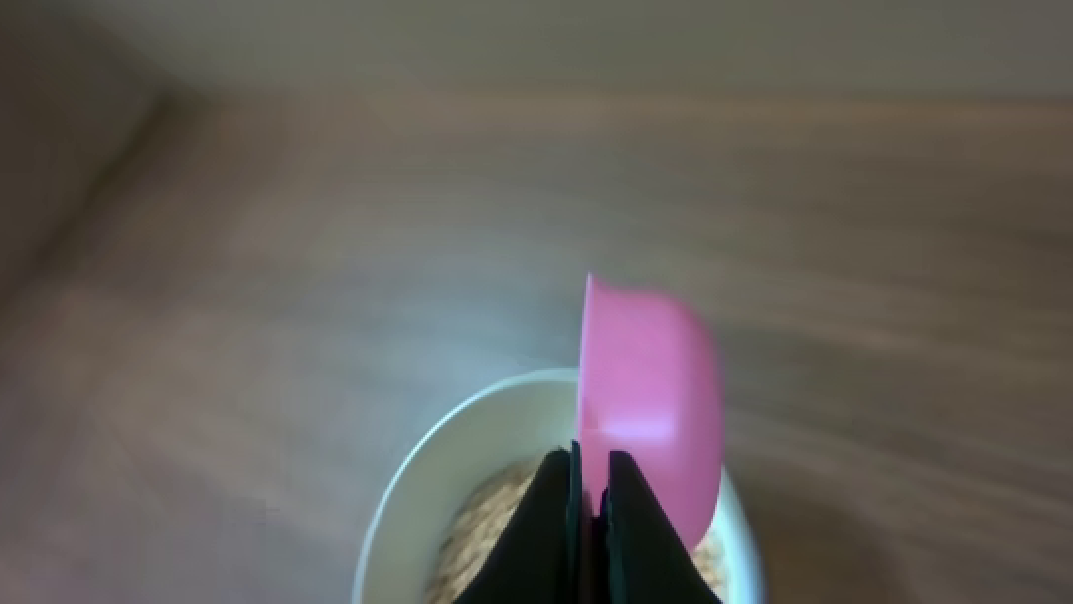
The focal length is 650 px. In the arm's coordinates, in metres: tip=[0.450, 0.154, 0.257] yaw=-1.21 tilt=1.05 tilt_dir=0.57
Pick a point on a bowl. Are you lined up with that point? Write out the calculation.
Bowl: at (511, 424)
Spot straight below the gripper: below the image
Gap right in the image: about -0.110 m
Gap up in the image: about 0.079 m
Image right, in the arm's axes = (cos(yaw), sin(yaw)) = (cos(-1.21), sin(-1.21)) = (0.353, -0.936)
Image up, in the arm's axes = (-sin(yaw), cos(yaw)) = (0.936, 0.353)
Move = gap right * image right + gap up * image up = -0.110 * (0.353, -0.936) + 0.079 * (0.936, 0.353) = (0.035, 0.131) m
New position = tip + move = (0.450, 0.154) + (0.035, 0.131) = (0.485, 0.285) m
Distance to move = sqrt(0.035^2 + 0.131^2) = 0.136 m
Lined up (within 0.02 m)? 0.136 >= 0.02, so no
